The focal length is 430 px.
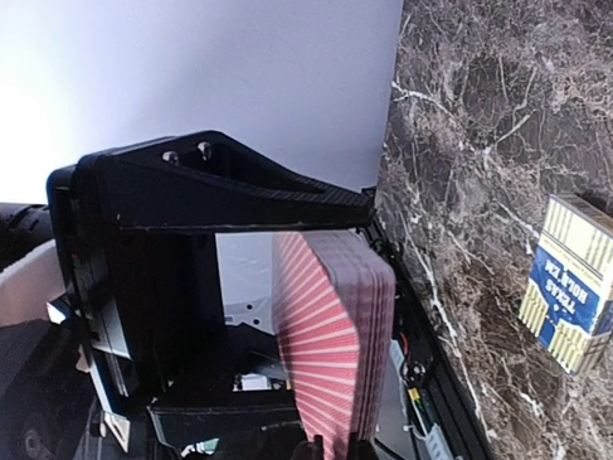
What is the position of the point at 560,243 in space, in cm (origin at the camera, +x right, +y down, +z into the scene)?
(14.7, 0.8, 22.1)

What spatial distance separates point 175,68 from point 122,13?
10.1 cm

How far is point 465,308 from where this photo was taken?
37.6cm

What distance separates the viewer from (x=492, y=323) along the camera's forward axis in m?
0.329

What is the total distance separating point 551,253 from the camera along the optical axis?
0.750ft

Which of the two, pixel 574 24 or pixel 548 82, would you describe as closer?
pixel 574 24

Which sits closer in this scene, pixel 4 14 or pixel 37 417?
pixel 37 417

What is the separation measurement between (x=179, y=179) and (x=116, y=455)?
5773 mm

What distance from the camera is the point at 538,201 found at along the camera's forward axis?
0.265 metres

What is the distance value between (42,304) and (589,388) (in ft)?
0.946

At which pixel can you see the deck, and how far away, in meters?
(321, 376), 0.115 meters

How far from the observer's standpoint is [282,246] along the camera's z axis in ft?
0.490

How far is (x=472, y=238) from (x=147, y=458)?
5.763 meters

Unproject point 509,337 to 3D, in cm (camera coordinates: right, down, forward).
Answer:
(15.8, 8.4, 30.5)

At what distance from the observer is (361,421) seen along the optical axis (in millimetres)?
97

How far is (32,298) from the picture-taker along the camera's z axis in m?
0.119

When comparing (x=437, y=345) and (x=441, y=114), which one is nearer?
(x=441, y=114)

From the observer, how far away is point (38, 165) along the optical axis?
21.62 inches
